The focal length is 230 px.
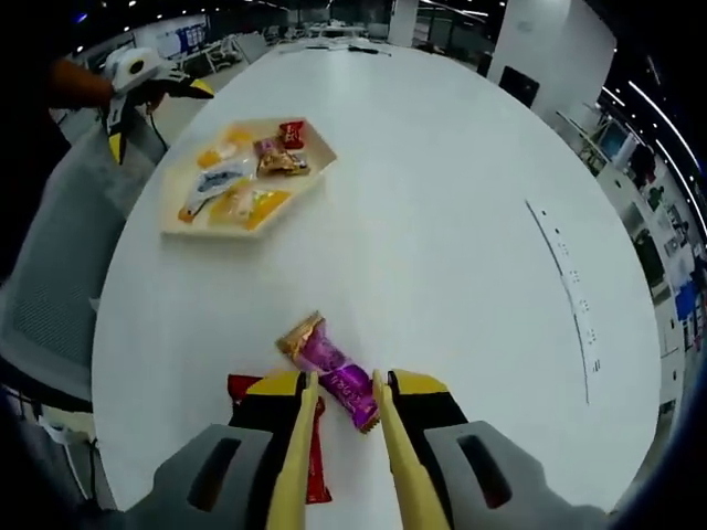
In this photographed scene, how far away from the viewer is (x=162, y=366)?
140mm

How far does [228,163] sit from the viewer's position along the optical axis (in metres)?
0.230

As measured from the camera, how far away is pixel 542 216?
0.822 feet

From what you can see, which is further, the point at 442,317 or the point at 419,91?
the point at 419,91

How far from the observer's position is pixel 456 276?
0.196 m

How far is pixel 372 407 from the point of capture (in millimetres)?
130

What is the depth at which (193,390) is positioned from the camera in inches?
5.35

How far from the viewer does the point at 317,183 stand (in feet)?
0.787

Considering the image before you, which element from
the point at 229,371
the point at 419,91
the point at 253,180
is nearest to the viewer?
the point at 229,371

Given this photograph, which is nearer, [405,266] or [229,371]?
[229,371]

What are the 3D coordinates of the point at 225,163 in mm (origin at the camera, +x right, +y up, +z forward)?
(-147, 126, 230)

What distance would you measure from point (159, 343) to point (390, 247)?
0.754ft

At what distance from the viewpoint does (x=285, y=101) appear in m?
0.360

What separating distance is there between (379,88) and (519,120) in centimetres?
46.6

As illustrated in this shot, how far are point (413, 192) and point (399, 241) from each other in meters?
0.073

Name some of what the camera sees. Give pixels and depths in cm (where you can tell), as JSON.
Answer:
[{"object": "flat red packet", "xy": [315, 469]}, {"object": "smooth white oval table", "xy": [442, 221], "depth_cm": 22.6}, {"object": "crinkly purple candy wrapper", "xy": [333, 379], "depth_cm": 14.0}, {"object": "pale hexagonal tray", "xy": [319, 158], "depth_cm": 23.5}]

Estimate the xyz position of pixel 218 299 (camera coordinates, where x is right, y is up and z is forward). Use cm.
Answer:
(-11.0, -2.5, 17.3)

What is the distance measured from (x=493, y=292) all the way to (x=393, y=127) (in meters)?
0.284
